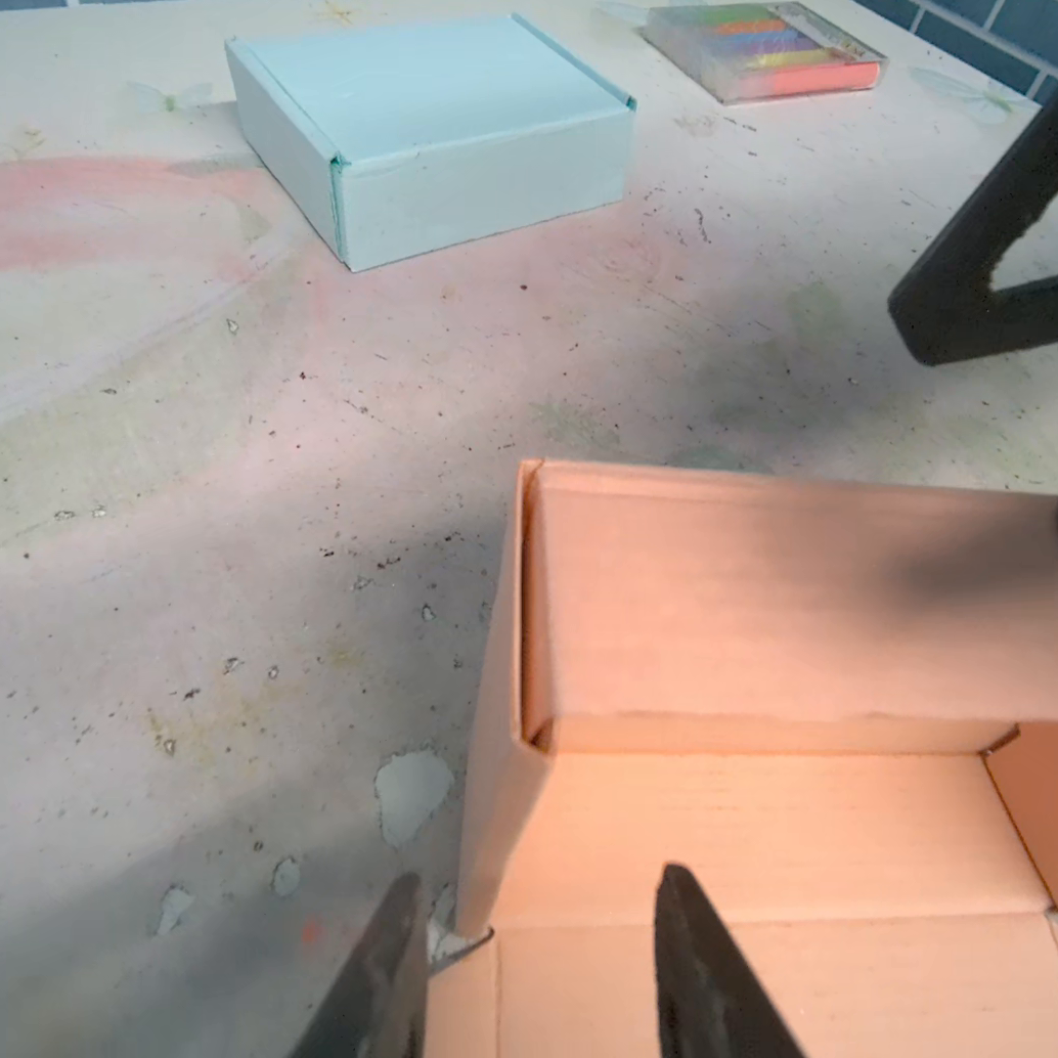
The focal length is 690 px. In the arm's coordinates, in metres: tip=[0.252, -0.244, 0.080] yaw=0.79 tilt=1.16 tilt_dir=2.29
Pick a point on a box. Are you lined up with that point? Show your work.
Box: pixel (436, 134)
Spot straight below the gripper: (474, 982)
Error right in the picture ≈ -0.033 m
Error up in the picture ≈ 0.265 m
Picture right, in the arm's axes = (cos(yaw), sin(yaw)) = (cos(0.79), sin(0.79)) = (0.704, 0.710)
Picture up, in the arm's axes = (-sin(yaw), cos(yaw)) = (-0.710, 0.704)
Move = error right × picture right + error up × picture up = -0.033 × (0.704, 0.710) + 0.265 × (-0.710, 0.704) = (-0.211, 0.163) m
Target = tip + move = (0.252, -0.244) + (-0.211, 0.163) = (0.041, -0.081) m
Length of the move = √((-0.211)² + 0.163²) = 0.267 m
Lined up (within 0.02 m)? 0.267 ≥ 0.02, so no
